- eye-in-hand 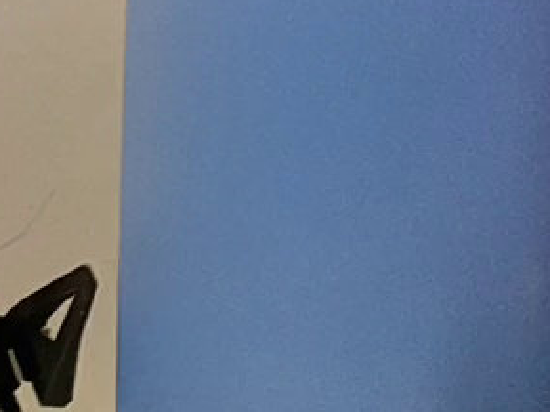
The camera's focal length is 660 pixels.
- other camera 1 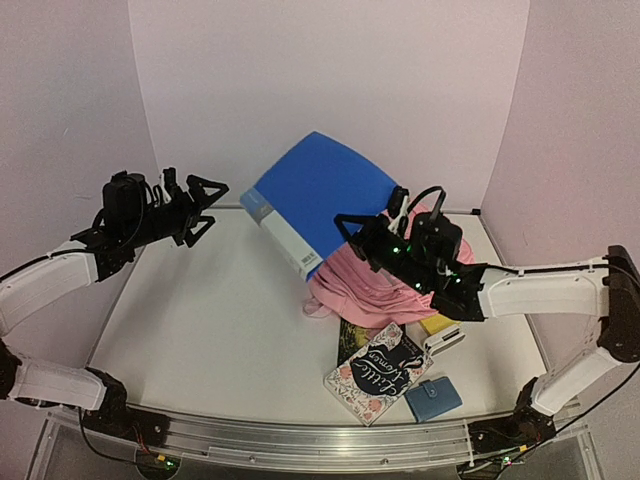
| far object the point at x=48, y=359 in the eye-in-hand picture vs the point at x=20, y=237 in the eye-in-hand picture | The point at x=20, y=237 in the eye-in-hand picture |
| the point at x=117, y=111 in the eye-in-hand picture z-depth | 72.3 cm |
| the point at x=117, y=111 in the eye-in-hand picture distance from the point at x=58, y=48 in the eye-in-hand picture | 10.0 cm |
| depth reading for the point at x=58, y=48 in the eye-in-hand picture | 70.1 cm |
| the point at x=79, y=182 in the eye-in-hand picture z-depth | 69.1 cm |
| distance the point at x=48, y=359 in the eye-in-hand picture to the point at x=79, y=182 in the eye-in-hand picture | 38.8 cm |
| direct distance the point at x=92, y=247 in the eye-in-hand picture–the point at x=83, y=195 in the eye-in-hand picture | 5.7 cm |
